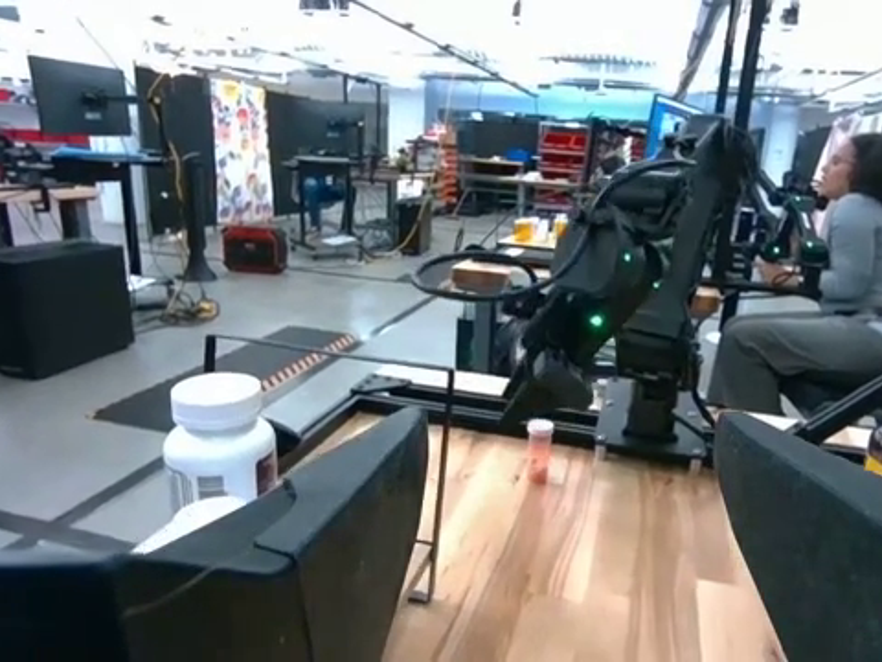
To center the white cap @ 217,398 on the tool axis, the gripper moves 7.9 in to the left and 4.1 in down.
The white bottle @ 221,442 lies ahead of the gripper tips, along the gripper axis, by 8.5 in.
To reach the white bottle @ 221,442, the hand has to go left.
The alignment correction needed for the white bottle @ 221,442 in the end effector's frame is 7.7 in to the left and 5.0 in down.
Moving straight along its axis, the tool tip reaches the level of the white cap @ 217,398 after 9.0 in.
